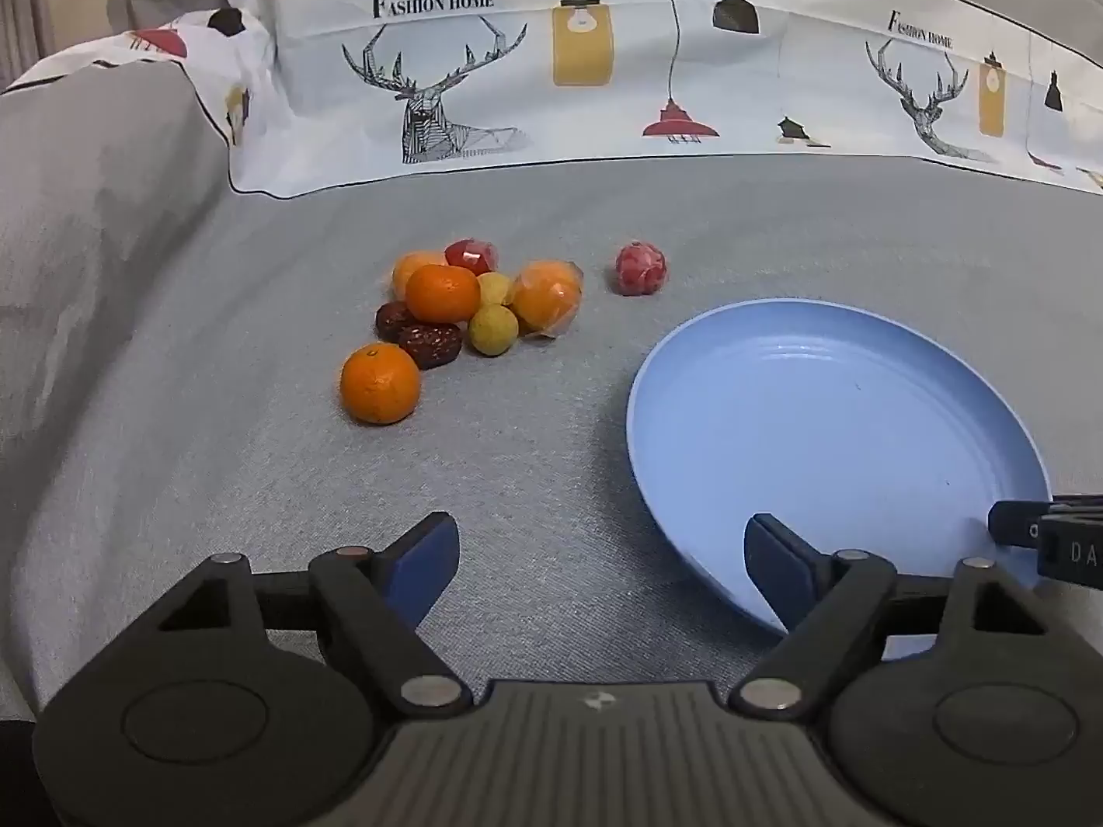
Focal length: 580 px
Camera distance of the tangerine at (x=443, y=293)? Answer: 29.4 cm.
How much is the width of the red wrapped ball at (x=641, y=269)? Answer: 3.3 cm.
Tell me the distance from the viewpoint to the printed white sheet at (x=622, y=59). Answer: 53.1 cm.
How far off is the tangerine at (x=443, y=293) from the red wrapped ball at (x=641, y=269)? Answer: 12.2 cm.
